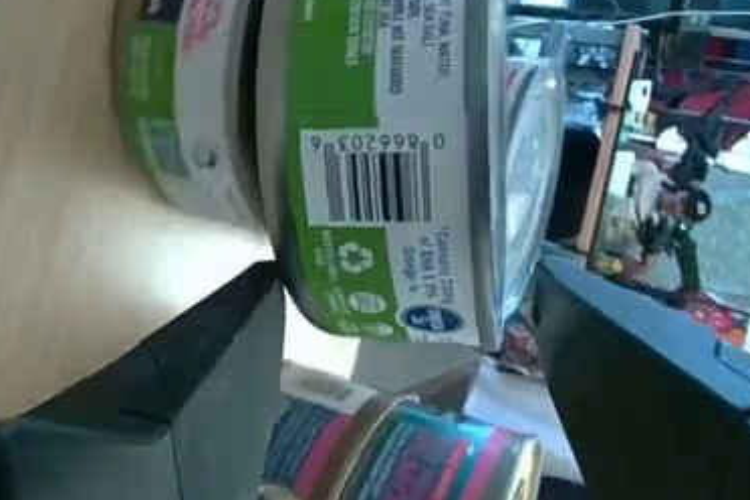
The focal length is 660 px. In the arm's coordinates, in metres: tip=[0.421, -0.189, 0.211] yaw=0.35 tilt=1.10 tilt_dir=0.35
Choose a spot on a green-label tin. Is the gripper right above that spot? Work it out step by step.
Green-label tin: at (396, 113)
Where the gripper would land: (406, 281)
Gap right in the picture ≈ 0.002 m
Gap up in the picture ≈ 0.028 m
Picture right, in the arm's axes = (cos(yaw), sin(yaw)) = (cos(0.35), sin(0.35)) = (0.939, 0.343)
Picture up, in the arm's axes = (-sin(yaw), cos(yaw)) = (-0.343, 0.939)
Move = gap right · picture right + gap up · picture up = 0.002 · (0.939, 0.343) + 0.028 · (-0.343, 0.939) = (-0.008, 0.027) m
Goal = tip + move = (0.421, -0.189) + (-0.008, 0.027) = (0.413, -0.162) m
Distance to move = √((-0.008)² + 0.027²) = 0.028 m
Lined up (within 0.02 m)? 0.028 ≥ 0.02, so no
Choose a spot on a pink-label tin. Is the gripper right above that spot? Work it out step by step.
Pink-label tin: at (406, 466)
Where the gripper would land: (406, 281)
Gap right in the picture ≈ 0.037 m
Gap up in the picture ≈ -0.080 m
Picture right, in the arm's axes = (cos(yaw), sin(yaw)) = (cos(0.35), sin(0.35)) = (0.939, 0.343)
Picture up, in the arm's axes = (-sin(yaw), cos(yaw)) = (-0.343, 0.939)
Move = gap right · picture right + gap up · picture up = 0.037 · (0.939, 0.343) + (-0.080) · (-0.343, 0.939) = (0.062, -0.062) m
Goal = tip + move = (0.421, -0.189) + (0.062, -0.062) = (0.483, -0.251) m
Distance to move = √(0.062² + (-0.062)²) = 0.088 m
Lined up (within 0.02 m)? 0.088 ≥ 0.02, so no
